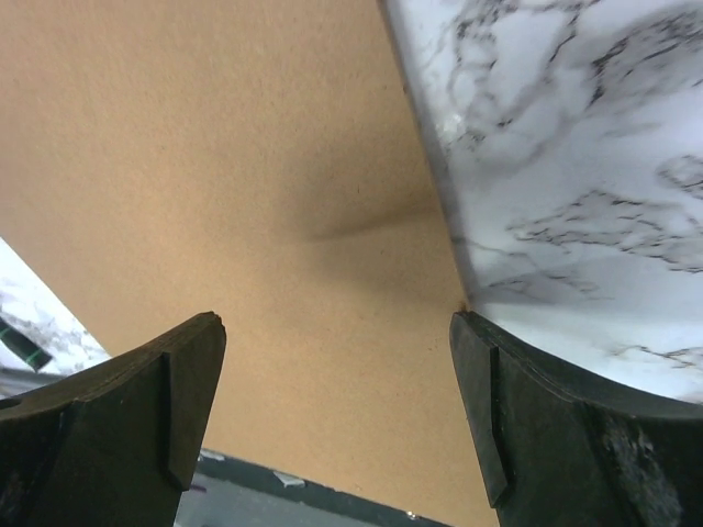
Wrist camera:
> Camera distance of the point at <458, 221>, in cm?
14.0 cm
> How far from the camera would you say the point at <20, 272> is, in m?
0.326 m
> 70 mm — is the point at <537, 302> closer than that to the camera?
no
